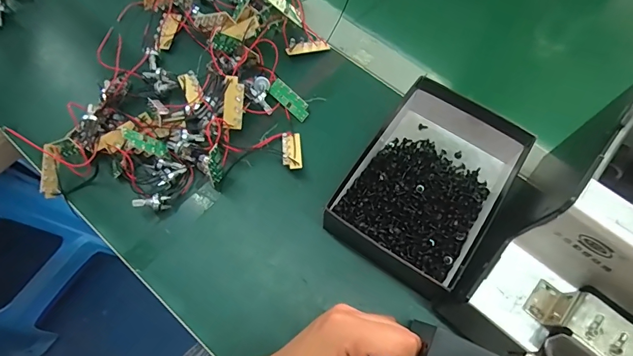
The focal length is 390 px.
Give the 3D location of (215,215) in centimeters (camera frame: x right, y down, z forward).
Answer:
(-9.2, 3.5, 35.5)

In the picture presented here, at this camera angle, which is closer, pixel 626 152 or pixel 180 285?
pixel 626 152

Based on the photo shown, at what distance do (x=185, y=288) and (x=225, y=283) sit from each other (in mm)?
33

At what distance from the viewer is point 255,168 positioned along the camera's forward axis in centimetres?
37.3

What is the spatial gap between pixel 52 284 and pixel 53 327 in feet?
0.465

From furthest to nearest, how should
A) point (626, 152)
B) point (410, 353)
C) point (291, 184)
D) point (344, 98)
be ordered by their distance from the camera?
1. point (344, 98)
2. point (291, 184)
3. point (626, 152)
4. point (410, 353)

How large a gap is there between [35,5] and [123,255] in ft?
1.123

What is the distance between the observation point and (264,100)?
378mm

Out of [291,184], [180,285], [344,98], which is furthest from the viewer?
[344,98]

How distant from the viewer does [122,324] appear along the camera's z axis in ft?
3.518

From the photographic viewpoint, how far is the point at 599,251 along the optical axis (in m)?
0.211

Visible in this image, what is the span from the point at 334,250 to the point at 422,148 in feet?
0.431

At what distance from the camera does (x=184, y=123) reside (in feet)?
1.225

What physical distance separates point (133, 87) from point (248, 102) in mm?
128

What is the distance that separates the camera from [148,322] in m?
1.111

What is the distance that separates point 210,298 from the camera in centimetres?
32.6

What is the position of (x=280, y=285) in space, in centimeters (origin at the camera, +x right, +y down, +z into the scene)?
(-3.0, 9.1, 33.0)

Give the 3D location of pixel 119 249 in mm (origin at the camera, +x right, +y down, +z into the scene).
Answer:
(-170, 62, 336)

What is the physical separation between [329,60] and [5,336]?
97.9 centimetres

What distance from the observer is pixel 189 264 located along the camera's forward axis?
33.6 centimetres

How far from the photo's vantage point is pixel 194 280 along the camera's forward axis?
0.331 m

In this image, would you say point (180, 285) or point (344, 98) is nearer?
point (180, 285)

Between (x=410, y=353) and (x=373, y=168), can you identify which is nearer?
(x=410, y=353)
